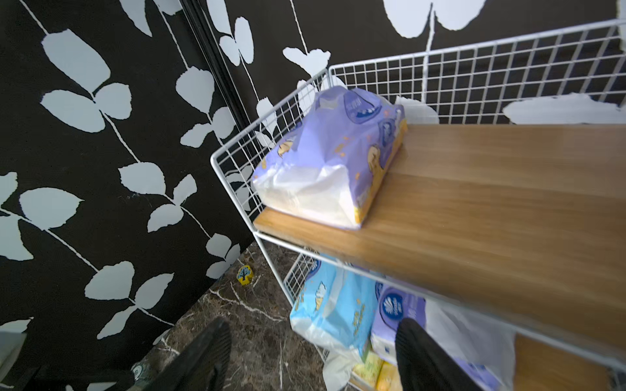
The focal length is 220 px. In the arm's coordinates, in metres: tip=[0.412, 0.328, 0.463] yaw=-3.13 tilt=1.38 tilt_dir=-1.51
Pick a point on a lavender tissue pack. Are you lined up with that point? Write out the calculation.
Lavender tissue pack: pixel (318, 177)
Going straight down, the gripper lands at: (325, 355)
Gap right in the picture ≈ 0.010 m (measured in the arm's xy plane; from this camera angle, the point appears left of the landing spot)
Gap up in the picture ≈ 0.074 m
Picture right, in the arm's axes = (cos(yaw), sin(yaw)) = (cos(-3.13), sin(-3.13)) = (-1.000, -0.012)
Picture up, in the arm's axes = (-sin(yaw), cos(yaw)) = (0.012, -1.000)
Move = gap right × picture right + gap up × picture up = 0.010 × (-1.000, -0.012) + 0.074 × (0.012, -1.000) = (-0.009, -0.074) m
Target = tip + move = (0.412, 0.328) + (-0.009, -0.074) = (0.403, 0.254) m
Length of the move = √((-0.009)² + (-0.074)²) = 0.075 m
Lined up (within 0.02 m)? 0.075 ≥ 0.02, so no
